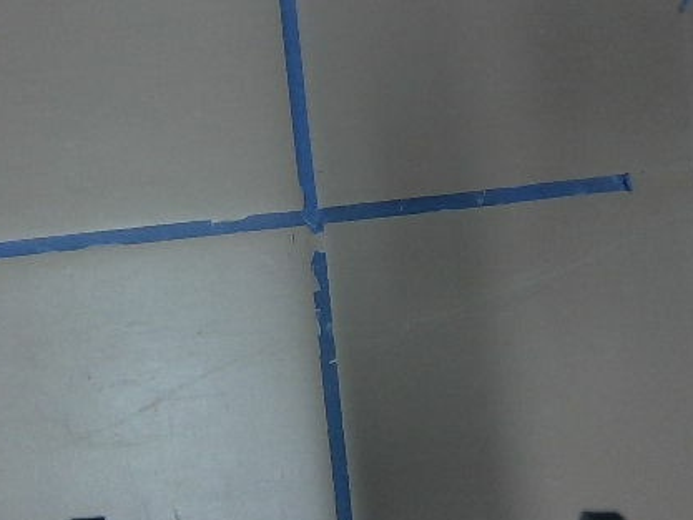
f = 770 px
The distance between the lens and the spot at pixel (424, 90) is 47.7cm.
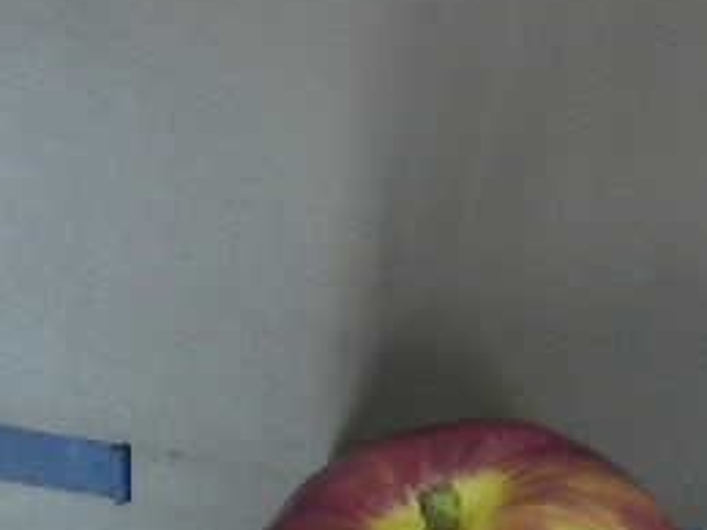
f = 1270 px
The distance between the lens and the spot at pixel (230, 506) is 22.0cm.
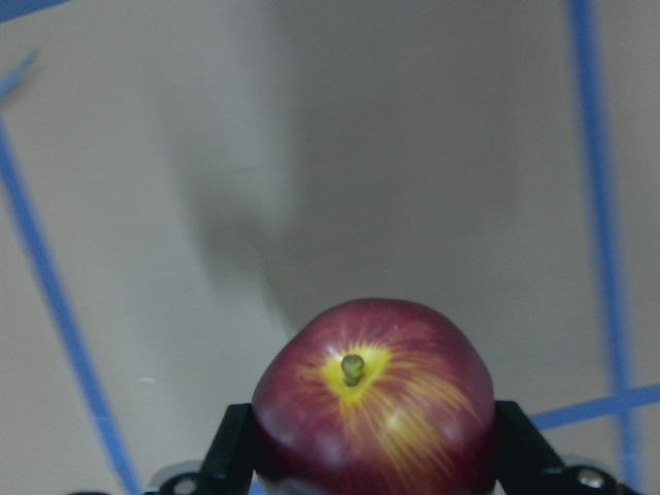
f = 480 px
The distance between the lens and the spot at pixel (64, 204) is 20.2cm.
